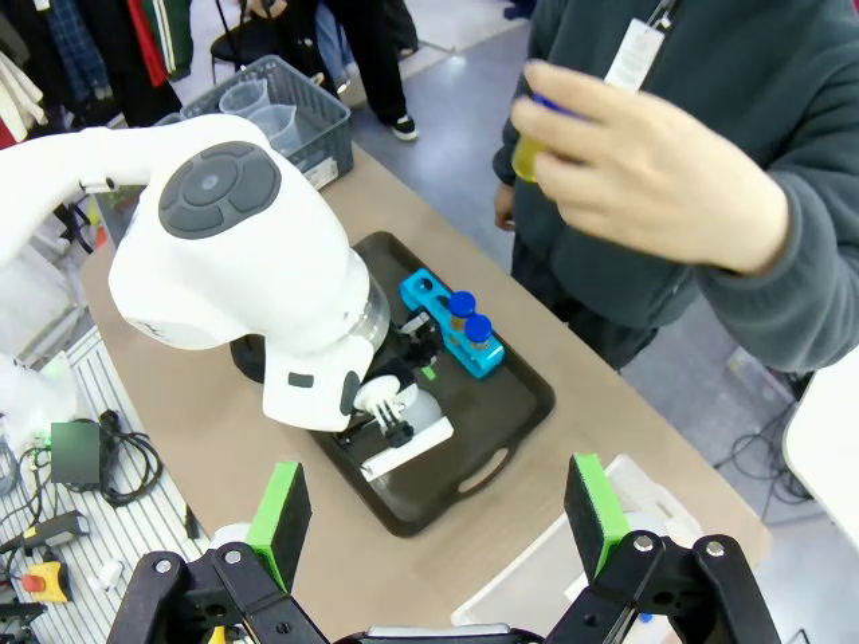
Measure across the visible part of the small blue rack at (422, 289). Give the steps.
Physical size ≈ 17.5 cm
Edges: (407, 278), (495, 366)
Apparent size = √((495 − 407)² + (366 − 278)²) = 124 px
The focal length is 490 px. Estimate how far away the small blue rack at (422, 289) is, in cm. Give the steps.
Depth = focal length × physical size / apparent size = 490 × 17.5 / 124 = 69.2 cm
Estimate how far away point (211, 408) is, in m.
0.68
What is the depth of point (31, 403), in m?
0.71
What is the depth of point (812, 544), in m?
1.26
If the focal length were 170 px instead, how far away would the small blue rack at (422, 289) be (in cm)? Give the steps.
Depth = focal length × physical size / apparent size = 170 × 17.5 / 124 = 24.0 cm
